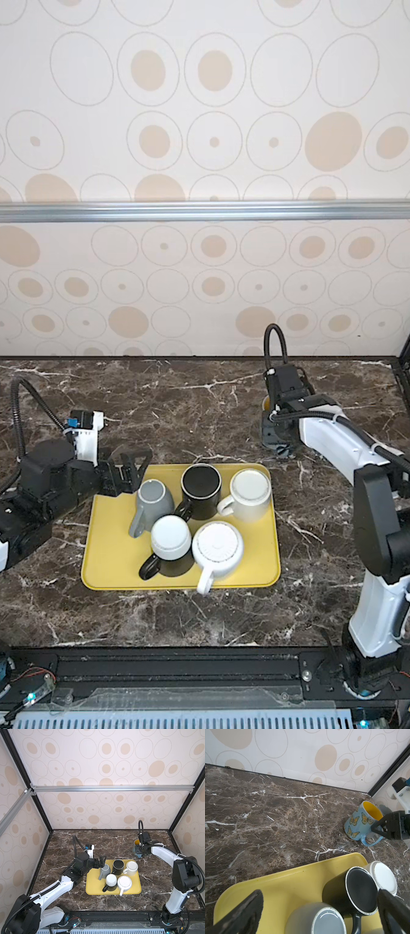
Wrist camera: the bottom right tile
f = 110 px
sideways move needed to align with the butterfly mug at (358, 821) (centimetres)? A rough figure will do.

About 13 centimetres to the right.

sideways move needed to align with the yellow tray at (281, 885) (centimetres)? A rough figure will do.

About 8 centimetres to the left.

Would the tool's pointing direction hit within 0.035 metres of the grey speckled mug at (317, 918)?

no

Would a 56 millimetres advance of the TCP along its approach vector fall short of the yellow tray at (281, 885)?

yes

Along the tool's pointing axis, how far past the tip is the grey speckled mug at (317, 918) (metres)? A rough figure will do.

About 0.03 metres along the axis.

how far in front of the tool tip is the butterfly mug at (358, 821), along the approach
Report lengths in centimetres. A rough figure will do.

Estimated 29 centimetres.

